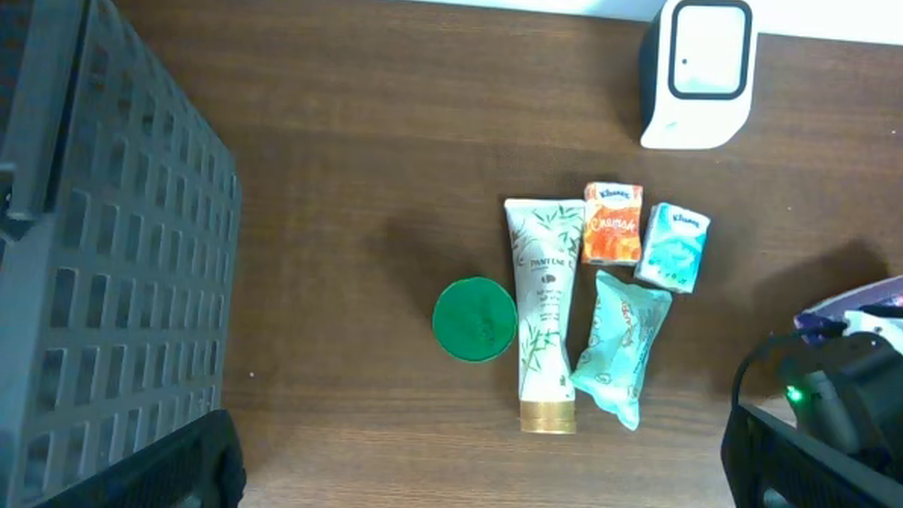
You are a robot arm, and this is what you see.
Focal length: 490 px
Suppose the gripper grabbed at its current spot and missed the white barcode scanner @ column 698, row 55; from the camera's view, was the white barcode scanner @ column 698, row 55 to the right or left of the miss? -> right
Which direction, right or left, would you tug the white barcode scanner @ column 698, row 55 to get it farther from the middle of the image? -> right
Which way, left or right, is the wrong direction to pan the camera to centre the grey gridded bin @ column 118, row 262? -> right
